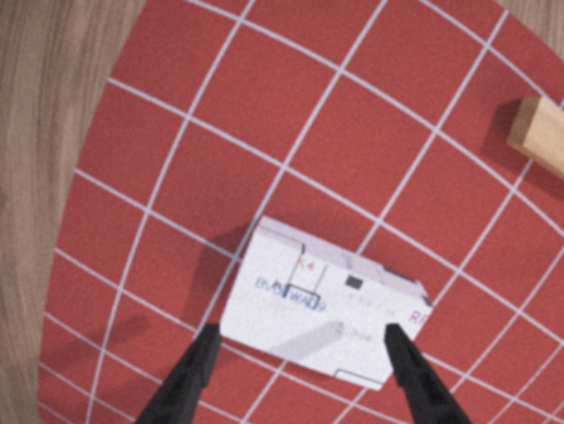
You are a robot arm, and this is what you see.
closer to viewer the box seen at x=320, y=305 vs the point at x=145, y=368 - the box seen at x=320, y=305
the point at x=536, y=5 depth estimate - 0.128 meters
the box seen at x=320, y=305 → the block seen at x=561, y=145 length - 0.129 meters
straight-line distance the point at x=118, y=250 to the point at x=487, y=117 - 0.189 meters
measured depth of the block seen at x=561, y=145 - 0.128 meters
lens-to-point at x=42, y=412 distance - 0.220 meters
